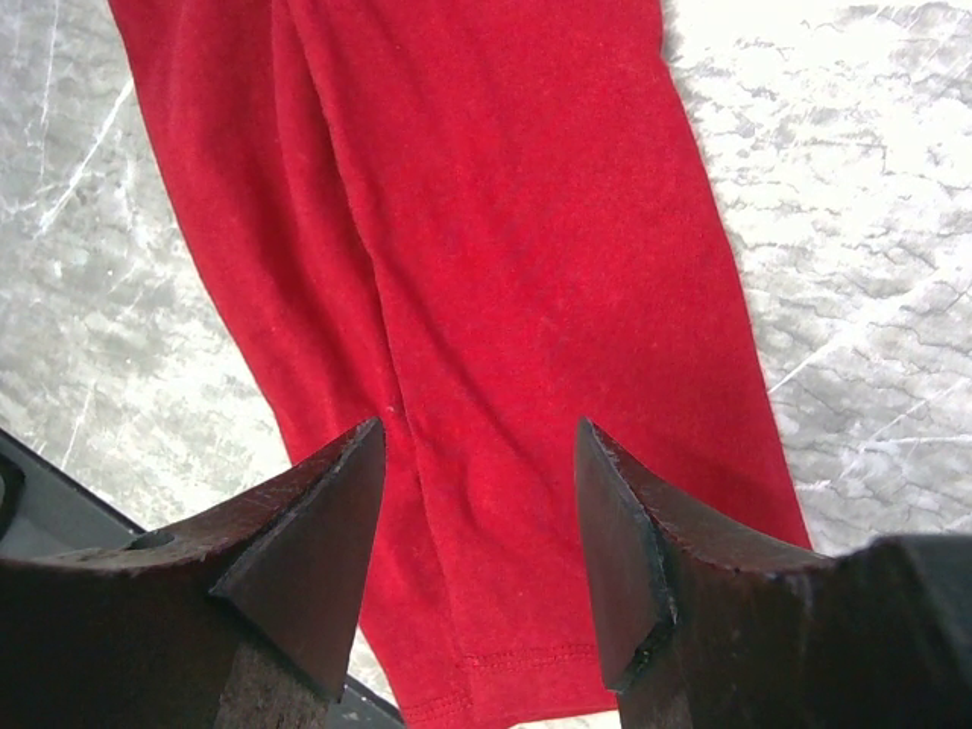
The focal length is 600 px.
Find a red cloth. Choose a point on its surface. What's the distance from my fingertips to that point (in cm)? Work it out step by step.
Where the fingertips would meet: at (476, 435), depth ≈ 14.9 cm
Red cloth: at (447, 213), depth ≈ 23.0 cm
Forward = object depth - fingertip depth = 23.0 - 14.9 = 8.1 cm
Right of the fingertips ≈ -1.4 cm
Down from the fingertips ≈ -7.5 cm
Distance = sqrt(forward^2 + right^2 + down^2) = sqrt(8.1^2 + (-1.4)^2 + (-7.5)^2) = 11.1 cm
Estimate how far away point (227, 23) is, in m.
0.237
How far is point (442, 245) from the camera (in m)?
0.231
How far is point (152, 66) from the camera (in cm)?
25.9
